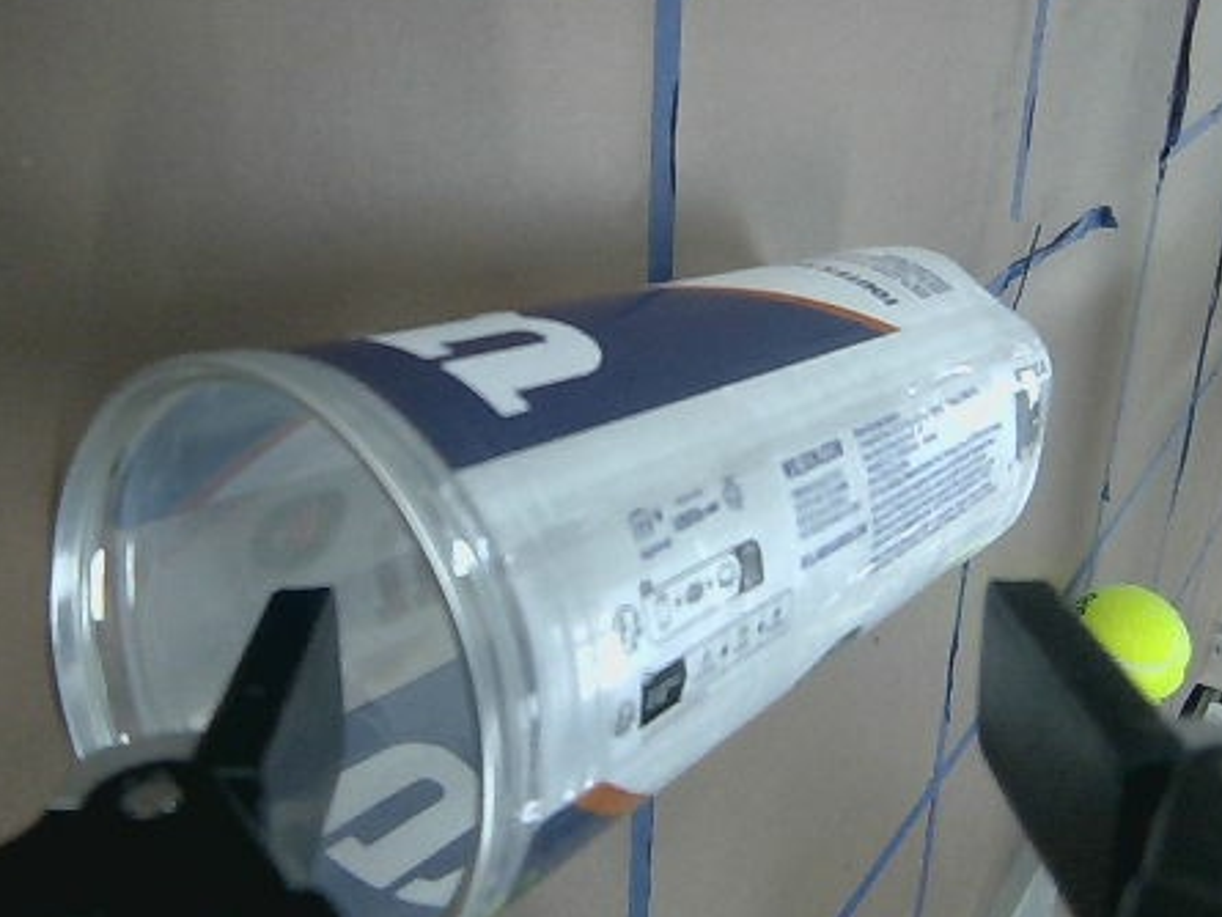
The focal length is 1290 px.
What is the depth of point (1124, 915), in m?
0.08
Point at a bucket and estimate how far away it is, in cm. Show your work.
Pixel: (770, 503)
Endpoints: (395, 333), (712, 747)
Size in pixels = sqrt((712 - 395)**2 + (747 - 333)**2) = 521 px
Physical size ~ 7.0 cm
Distance = focal length * physical size / size in pixels = 1290 * 7.0 / 521 = 17.3 cm
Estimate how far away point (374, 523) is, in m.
0.22
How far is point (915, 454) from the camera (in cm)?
22.1
